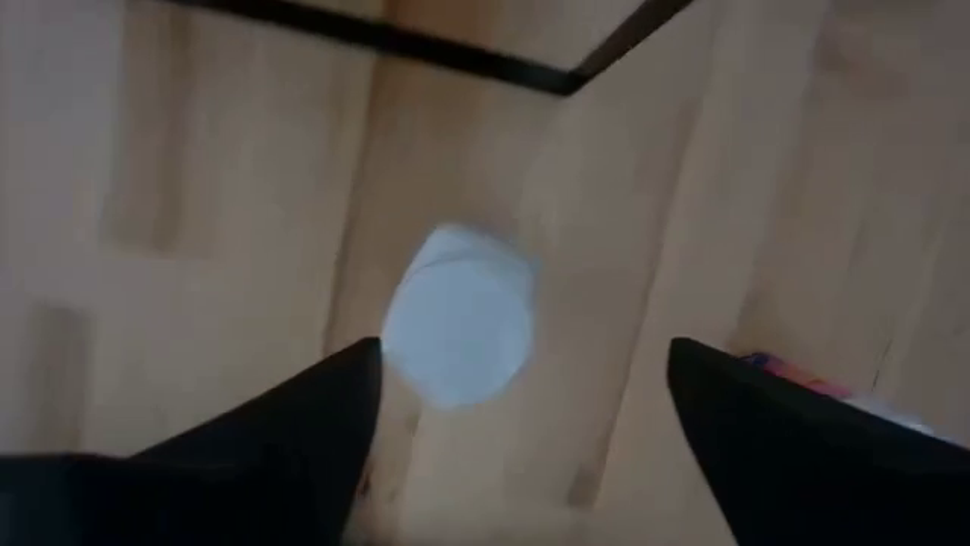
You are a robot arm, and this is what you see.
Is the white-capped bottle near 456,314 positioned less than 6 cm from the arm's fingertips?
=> yes
